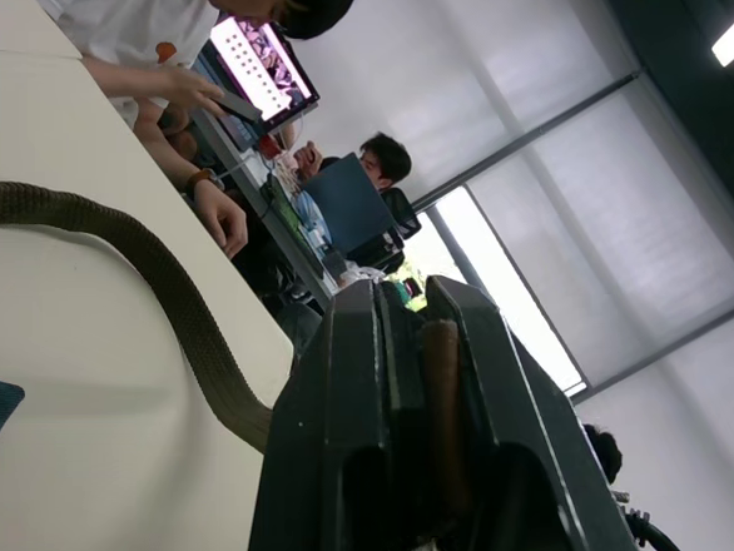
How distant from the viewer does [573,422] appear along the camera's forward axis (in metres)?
0.060

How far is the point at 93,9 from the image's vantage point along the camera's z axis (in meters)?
0.793

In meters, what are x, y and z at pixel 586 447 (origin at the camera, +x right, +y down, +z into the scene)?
(0.027, 0.021, 0.059)

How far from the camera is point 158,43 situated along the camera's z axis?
880 millimetres

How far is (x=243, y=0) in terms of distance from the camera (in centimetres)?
89.3

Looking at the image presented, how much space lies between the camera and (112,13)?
0.823 metres

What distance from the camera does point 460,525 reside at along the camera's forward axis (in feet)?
0.200

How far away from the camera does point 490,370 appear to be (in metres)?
0.062

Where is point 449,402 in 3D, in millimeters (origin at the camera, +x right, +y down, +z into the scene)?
(10, 16, 62)

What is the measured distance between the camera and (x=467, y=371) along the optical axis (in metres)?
0.063

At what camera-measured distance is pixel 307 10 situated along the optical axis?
89.2 centimetres
